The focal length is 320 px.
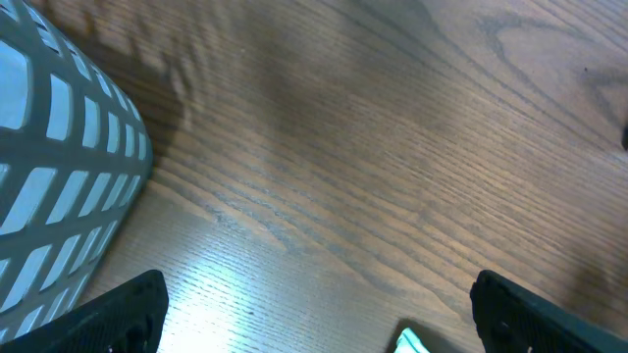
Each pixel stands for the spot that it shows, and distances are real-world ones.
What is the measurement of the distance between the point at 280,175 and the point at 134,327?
179 millimetres

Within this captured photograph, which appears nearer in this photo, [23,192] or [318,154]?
[23,192]

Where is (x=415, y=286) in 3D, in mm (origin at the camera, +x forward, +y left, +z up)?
(267, -83, -92)

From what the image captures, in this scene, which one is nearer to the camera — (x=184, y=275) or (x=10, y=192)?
(x=10, y=192)

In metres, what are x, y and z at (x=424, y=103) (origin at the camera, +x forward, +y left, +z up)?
(0.275, -0.093, 0.064)

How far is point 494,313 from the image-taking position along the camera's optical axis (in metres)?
0.079

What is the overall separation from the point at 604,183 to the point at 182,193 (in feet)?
1.232

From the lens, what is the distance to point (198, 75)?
25.3 centimetres

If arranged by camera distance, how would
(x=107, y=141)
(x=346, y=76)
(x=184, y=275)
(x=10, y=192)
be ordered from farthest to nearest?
(x=346, y=76)
(x=184, y=275)
(x=107, y=141)
(x=10, y=192)

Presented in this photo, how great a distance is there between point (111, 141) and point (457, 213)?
0.841ft

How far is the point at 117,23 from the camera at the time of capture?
0.247 meters

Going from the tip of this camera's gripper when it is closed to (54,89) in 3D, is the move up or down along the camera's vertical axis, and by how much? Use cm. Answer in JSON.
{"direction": "up", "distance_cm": 6.3}

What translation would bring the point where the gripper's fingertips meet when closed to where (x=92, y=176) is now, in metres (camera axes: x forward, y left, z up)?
(0.044, 0.098, 0.034)

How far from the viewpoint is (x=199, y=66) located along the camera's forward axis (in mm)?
253

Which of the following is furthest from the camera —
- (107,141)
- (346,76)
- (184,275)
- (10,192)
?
(346,76)

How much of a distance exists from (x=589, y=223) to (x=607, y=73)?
5.65 inches

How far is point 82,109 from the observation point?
122 mm

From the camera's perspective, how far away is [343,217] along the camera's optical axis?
262mm

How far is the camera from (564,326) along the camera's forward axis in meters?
0.062

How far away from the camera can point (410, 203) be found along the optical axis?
0.885ft

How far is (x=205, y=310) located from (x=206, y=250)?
46mm

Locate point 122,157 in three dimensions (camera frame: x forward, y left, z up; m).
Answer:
(0.163, 0.101, 0.010)

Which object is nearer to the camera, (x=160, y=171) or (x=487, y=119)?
(x=160, y=171)

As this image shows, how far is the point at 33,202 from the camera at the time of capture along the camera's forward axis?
109 mm

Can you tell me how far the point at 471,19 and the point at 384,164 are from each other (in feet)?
0.512

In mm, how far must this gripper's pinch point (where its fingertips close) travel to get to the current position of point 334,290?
174

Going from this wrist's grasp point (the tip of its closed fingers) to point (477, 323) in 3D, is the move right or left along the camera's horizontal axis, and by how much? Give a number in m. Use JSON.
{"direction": "right", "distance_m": 0.046}
